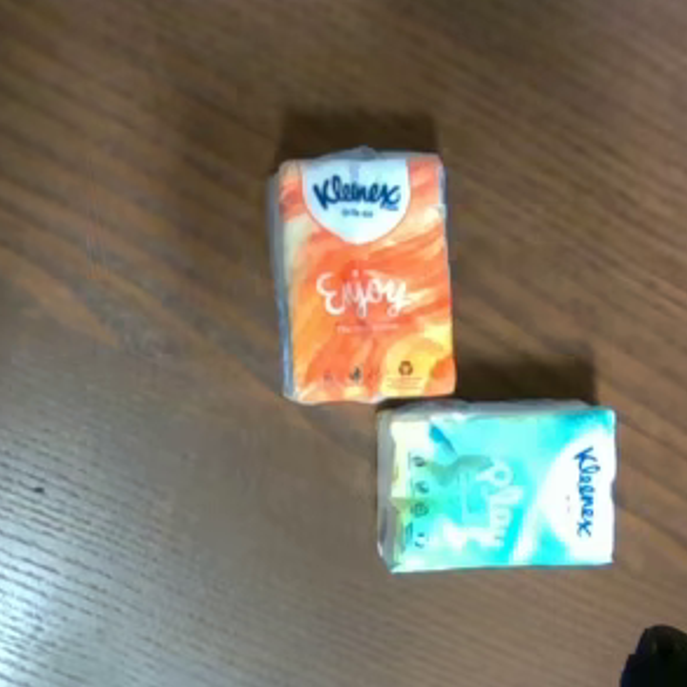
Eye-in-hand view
1. If the arm must approach the orange Kleenex pack at (362, 277) from the side without crossing over the teal Kleenex pack at (495, 486) in the image, should it come from the left or right?
Left
2. If crop_x is updated from the teal Kleenex pack at (495, 486)'s center x to the orange Kleenex pack at (362, 277)'s center x, does the crop move toward the left or right?
Left
